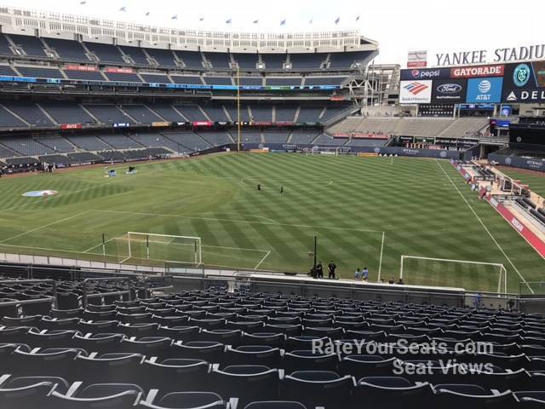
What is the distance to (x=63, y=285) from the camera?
15.8m

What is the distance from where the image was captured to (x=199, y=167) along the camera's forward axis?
226ft

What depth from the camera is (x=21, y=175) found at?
62.1 meters

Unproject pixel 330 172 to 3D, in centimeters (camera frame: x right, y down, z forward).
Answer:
(927, -508, 6291)

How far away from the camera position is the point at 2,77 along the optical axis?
237 feet

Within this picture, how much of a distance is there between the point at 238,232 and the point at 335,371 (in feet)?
89.0

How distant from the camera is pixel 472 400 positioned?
4.62 meters

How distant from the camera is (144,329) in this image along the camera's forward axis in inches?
324

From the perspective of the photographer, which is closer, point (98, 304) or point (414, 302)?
point (98, 304)

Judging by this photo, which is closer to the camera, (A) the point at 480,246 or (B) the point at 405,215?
(A) the point at 480,246

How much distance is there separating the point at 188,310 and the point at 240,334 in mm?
3946

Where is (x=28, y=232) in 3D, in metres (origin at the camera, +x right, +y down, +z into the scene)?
(-20.54, 2.33, 33.31)

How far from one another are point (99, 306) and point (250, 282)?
345 inches

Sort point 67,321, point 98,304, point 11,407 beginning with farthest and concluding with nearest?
point 98,304 > point 67,321 > point 11,407

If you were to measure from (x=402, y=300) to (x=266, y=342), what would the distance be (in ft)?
37.3

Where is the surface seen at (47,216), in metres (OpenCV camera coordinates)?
(-21.67, 1.11, 38.06)

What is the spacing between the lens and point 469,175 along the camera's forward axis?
5691 centimetres

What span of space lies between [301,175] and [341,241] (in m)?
29.6

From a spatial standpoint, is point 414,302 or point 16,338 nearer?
point 16,338

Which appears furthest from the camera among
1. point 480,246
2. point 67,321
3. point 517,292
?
point 480,246

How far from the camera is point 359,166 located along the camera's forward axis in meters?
69.9

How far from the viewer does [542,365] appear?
6.88 meters

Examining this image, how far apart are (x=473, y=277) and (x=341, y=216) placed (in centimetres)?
1459
